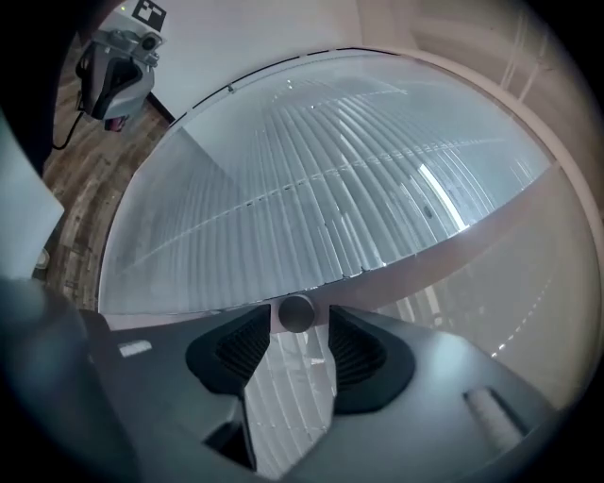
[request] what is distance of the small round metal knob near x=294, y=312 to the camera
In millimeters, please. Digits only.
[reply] 109
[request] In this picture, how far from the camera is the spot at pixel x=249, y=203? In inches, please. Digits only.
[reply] 8.5
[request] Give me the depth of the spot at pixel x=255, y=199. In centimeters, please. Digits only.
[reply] 21.3
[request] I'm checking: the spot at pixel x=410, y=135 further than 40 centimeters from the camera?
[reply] No
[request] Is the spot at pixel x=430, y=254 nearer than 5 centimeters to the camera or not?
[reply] No
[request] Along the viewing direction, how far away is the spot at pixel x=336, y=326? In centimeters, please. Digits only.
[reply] 8.1
